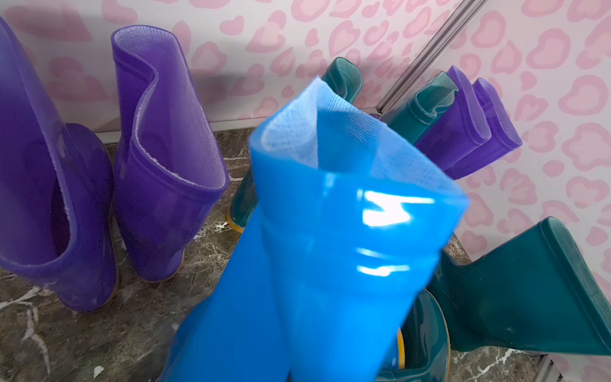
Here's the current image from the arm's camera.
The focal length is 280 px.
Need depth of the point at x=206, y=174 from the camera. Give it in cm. 20.7cm.
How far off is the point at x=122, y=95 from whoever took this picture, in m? 0.244m.
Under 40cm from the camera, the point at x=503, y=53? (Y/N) N.
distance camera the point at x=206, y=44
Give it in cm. 43.5cm.
